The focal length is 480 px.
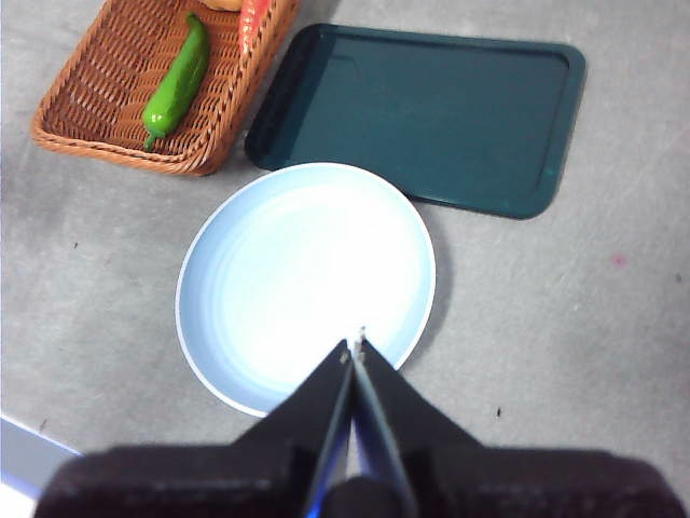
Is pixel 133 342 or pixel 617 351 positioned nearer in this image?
pixel 617 351

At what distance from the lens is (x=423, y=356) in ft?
1.113

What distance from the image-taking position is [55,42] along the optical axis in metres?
0.578

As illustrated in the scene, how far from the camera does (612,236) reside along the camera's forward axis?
0.343 metres

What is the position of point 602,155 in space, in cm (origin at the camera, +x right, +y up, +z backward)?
(18.7, 7.6, -36.8)

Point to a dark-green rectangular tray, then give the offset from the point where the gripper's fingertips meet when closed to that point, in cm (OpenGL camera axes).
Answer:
(497,109), offset (11.7, 15.1, -27.6)

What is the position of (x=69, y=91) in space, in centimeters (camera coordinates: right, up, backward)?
(-26.3, 15.4, -45.2)

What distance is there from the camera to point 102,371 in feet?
1.288

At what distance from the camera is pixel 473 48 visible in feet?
1.405

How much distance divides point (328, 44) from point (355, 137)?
0.116m

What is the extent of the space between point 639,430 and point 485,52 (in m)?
0.316

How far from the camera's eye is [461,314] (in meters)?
0.345

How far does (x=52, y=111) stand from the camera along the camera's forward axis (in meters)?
0.442

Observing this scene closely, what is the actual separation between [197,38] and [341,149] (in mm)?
186

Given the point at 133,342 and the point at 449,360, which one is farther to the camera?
the point at 133,342

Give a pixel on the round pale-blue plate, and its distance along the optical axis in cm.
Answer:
(217,302), 39.4 cm

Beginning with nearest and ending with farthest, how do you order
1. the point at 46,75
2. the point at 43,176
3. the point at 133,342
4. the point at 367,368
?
the point at 367,368 < the point at 133,342 < the point at 43,176 < the point at 46,75

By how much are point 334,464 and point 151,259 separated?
0.376m

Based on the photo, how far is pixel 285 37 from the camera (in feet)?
1.588
